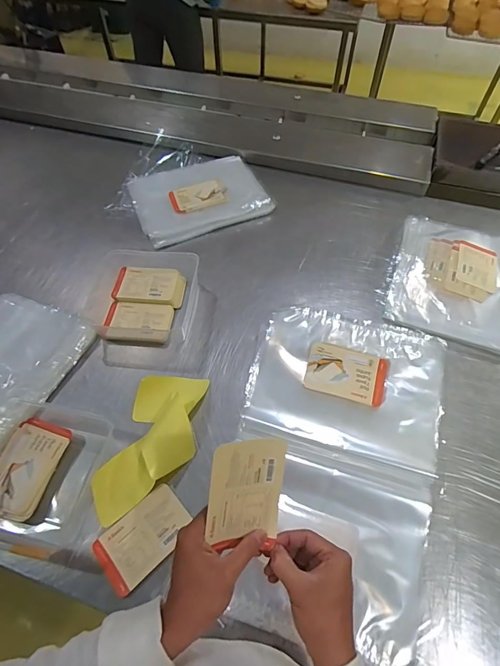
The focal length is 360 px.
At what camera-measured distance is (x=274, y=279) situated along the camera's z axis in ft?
2.570

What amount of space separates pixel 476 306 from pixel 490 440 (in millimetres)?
266

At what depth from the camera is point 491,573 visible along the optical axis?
50.4cm

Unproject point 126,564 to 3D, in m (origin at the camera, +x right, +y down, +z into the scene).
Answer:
(-0.174, 0.325, 0.507)

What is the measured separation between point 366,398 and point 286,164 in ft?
2.324

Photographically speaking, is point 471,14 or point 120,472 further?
point 471,14

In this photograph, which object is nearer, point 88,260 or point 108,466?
point 108,466

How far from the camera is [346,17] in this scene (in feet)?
5.475

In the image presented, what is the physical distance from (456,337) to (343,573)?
20.20 inches

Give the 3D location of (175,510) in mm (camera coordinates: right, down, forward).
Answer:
(-111, 264, 538)

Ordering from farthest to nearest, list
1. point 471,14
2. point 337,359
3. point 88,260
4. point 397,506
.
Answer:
1. point 471,14
2. point 88,260
3. point 337,359
4. point 397,506

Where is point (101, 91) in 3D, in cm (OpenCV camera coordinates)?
(-47.7, -77.9, 116.5)

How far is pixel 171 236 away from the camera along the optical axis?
0.854 meters

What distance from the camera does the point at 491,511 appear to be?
0.543m

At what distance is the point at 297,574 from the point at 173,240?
2.326 feet

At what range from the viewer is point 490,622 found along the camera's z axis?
47.5cm

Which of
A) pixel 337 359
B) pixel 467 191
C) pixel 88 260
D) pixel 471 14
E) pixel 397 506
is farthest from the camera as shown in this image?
pixel 471 14

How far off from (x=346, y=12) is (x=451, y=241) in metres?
1.526

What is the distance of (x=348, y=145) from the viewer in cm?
102.6

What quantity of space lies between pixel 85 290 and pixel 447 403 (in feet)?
2.446

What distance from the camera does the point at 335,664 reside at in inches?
12.81

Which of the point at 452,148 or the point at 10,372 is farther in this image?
the point at 452,148

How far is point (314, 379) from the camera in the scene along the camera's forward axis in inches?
24.71
